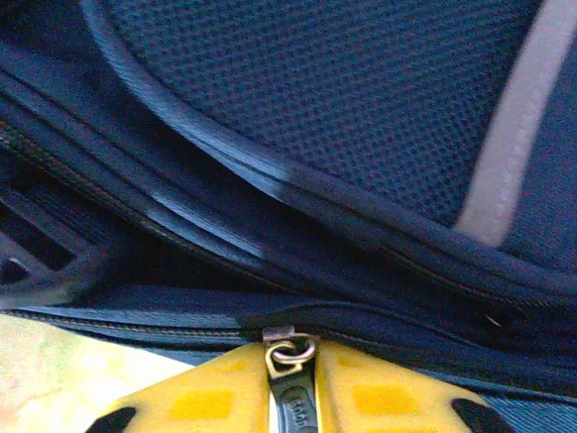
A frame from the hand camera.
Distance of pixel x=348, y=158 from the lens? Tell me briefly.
The depth is 7.9 cm.
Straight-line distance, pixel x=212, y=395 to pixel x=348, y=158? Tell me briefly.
That's roughly 5.2 cm.
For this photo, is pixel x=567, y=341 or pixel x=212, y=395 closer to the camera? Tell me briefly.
Pixel x=212, y=395 is nearer.
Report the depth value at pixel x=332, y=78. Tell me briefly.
Close to 8.0 cm.
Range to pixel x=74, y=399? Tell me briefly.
It's roughly 15.7 cm from the lens.
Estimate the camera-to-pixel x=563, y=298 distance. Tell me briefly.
Close to 8.3 cm.
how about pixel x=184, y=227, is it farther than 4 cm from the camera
Yep.
